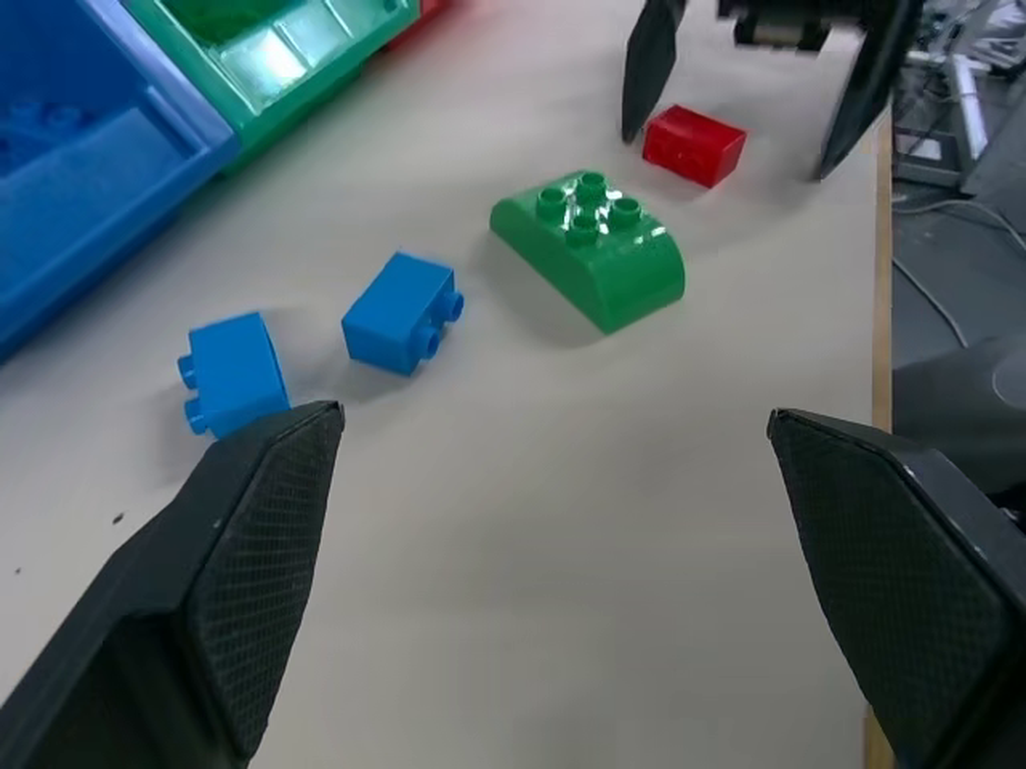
(1) To place the red block near (699,148) at the small blue block near (393,327), which direction across the image would it travel, left or right? Format: JSON
Solution: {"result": "left"}
(2) If the robot picked up the small blue block near (393,327), would it need to carry it left or right to reach the green block near (579,231)? Format: JSON
Solution: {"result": "right"}
(3) is the red block near (699,148) narrow enough for a gripper opening of 2 centimeters? Format: JSON
Solution: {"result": false}
(4) Do you think the small blue block near (393,327) is too wide for the gripper fingers if they open to 4 centimeters? Format: JSON
Solution: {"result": false}
(5) Tell me whether the small blue block near (393,327) needs to go down or up in the image to reach the red block near (699,148). Format: JSON
Solution: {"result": "up"}
